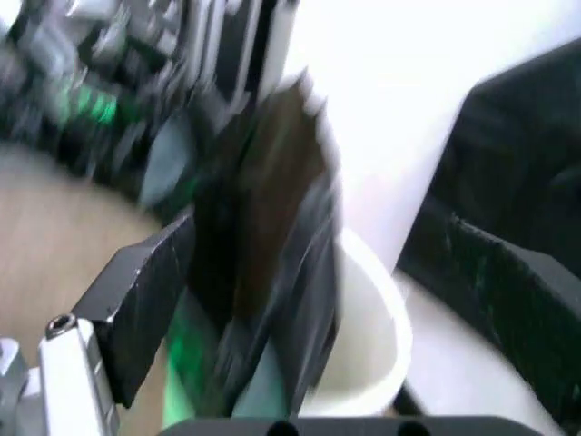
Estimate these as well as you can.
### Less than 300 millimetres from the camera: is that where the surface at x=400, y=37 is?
No

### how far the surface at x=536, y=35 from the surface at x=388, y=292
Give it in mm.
I'd say 363 millimetres.

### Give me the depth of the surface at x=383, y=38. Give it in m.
0.64 metres or so.

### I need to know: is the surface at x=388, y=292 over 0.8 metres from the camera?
No

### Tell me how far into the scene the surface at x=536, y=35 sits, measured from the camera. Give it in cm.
Roughly 42 centimetres from the viewpoint.

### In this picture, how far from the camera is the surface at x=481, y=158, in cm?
Looks like 44 centimetres.

